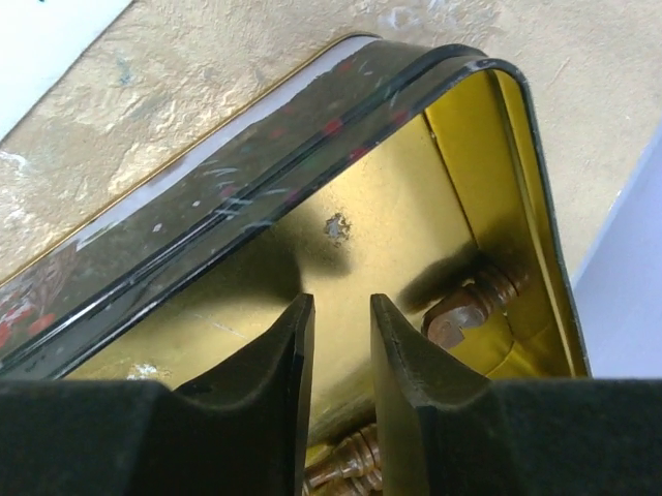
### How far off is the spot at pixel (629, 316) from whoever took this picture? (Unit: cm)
It's about 24.4 cm away.

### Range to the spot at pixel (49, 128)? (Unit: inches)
It's 4.2 in away.

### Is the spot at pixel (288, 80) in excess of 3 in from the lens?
yes

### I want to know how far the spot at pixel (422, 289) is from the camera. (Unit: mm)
It's roughly 176 mm from the lens.

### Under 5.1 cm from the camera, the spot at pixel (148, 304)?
no

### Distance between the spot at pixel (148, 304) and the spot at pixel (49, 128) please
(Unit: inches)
Best guess: 2.3 in.

